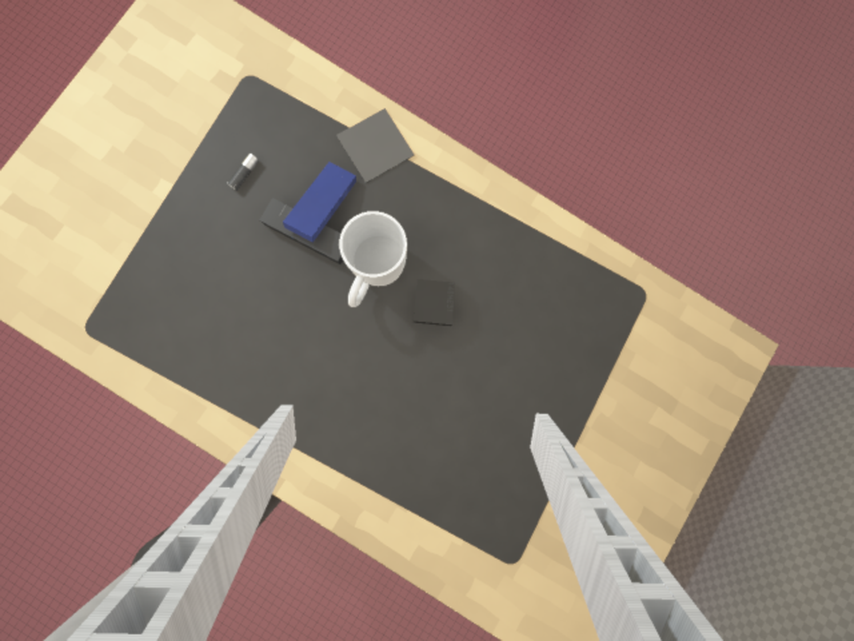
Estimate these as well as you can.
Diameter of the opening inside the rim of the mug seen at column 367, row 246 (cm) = 7
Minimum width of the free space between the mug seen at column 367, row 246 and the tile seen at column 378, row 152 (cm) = 7
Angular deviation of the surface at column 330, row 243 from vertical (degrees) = 90
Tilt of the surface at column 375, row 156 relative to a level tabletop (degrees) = 0
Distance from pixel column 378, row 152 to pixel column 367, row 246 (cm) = 13
